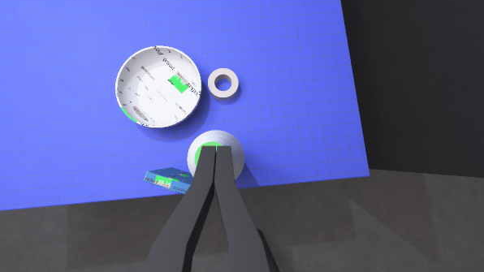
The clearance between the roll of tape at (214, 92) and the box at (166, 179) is 15 cm.
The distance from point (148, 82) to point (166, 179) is 20 cm.
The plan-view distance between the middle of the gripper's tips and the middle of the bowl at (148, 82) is 16 cm.
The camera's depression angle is 82°.
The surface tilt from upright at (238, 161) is 30°.
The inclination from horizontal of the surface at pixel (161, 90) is 0°.
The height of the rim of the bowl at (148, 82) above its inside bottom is 3 cm.
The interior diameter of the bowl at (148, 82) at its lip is 14 cm.
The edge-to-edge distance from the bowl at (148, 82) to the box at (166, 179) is 7 cm.
